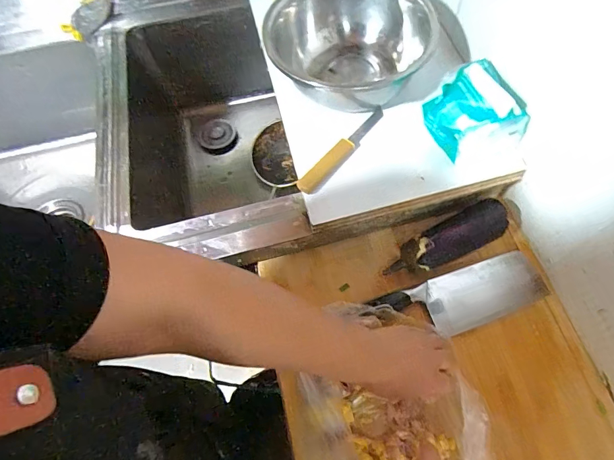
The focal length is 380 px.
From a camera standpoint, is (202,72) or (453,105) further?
(202,72)

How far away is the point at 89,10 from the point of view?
76.9cm

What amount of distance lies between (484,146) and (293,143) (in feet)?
0.918

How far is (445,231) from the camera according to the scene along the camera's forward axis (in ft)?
1.641

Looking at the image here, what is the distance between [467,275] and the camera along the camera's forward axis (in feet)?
1.668

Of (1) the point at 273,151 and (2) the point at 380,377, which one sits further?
(1) the point at 273,151

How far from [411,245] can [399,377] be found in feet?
0.588

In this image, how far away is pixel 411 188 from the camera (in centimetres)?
48.3

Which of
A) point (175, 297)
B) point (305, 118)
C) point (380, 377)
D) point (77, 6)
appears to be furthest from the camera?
point (77, 6)

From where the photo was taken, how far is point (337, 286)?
1.744ft

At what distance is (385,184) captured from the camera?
49.2 centimetres

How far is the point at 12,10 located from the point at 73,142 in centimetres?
26.5

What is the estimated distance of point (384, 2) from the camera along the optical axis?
1.746 ft

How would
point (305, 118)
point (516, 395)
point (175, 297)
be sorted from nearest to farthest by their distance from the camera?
point (175, 297) < point (516, 395) < point (305, 118)

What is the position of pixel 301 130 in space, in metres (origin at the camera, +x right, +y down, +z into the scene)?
(-0.006, -0.152, 0.580)

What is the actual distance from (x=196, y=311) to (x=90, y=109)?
80.1 cm

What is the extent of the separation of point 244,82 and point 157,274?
740 mm

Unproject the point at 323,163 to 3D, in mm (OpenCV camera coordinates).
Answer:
(25, -91, 518)

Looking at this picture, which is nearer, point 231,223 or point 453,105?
point 453,105

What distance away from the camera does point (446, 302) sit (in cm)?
49.6

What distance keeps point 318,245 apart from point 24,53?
0.702 m

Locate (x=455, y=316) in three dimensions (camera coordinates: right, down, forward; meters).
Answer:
(0.200, 0.116, 0.488)

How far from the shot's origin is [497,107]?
18.49 inches
